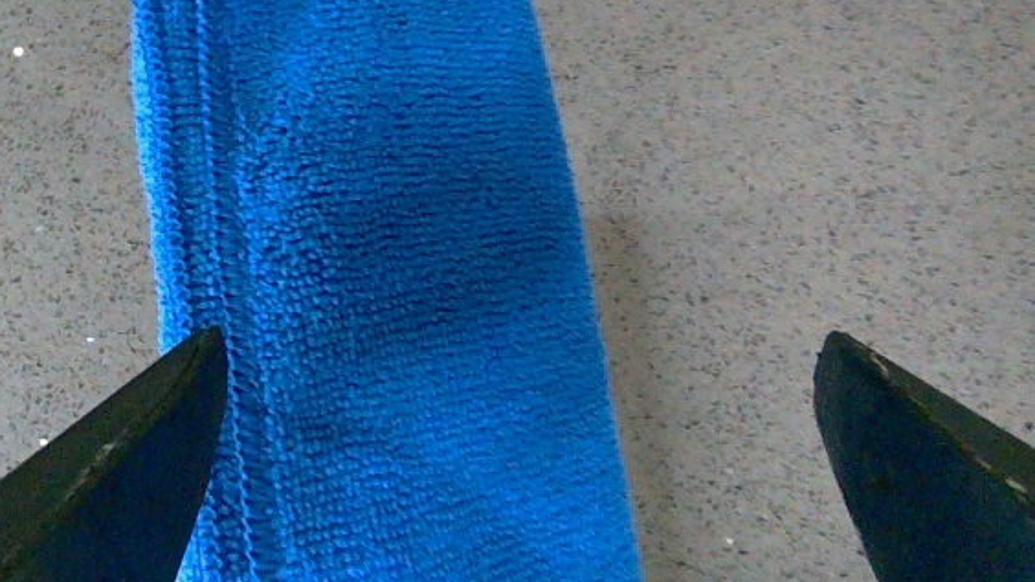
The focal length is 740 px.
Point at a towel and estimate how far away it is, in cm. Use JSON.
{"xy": [384, 307], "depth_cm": 13.4}
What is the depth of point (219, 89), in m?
0.14
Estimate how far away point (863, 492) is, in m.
0.09
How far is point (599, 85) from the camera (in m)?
0.30
